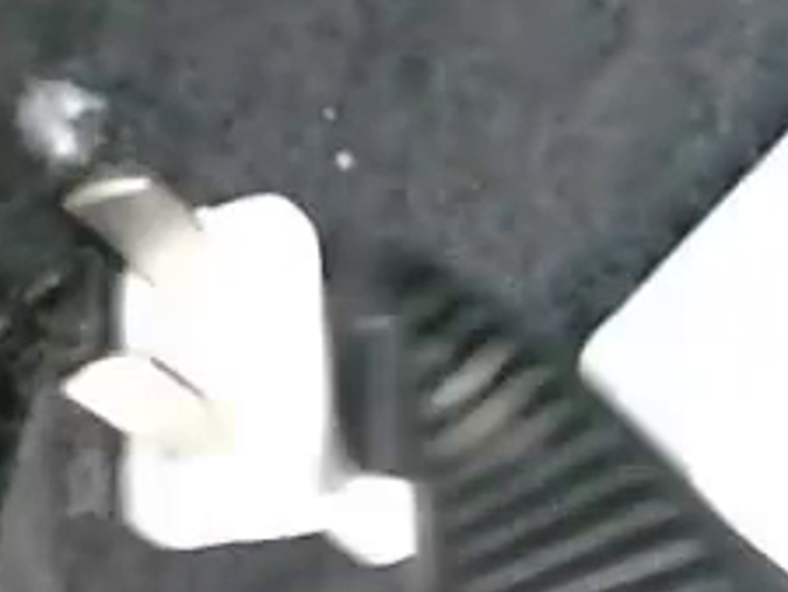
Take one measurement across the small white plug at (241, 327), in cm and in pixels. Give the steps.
Physical size ≈ 2.5 cm
Opposite edges: (238, 542), (244, 202)
Size in the image = √((244 − 238)² + (542 − 202)²) = 340 px
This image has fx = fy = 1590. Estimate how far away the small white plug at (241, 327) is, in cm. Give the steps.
Depth = focal length × physical size / size in the image = 1590 × 2.5 / 340 = 11.7 cm
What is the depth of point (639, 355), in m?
0.142
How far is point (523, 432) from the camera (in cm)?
10.7
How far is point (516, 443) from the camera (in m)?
0.106
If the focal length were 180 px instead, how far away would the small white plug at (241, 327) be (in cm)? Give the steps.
Depth = focal length × physical size / size in the image = 180 × 2.5 / 340 = 1.3 cm
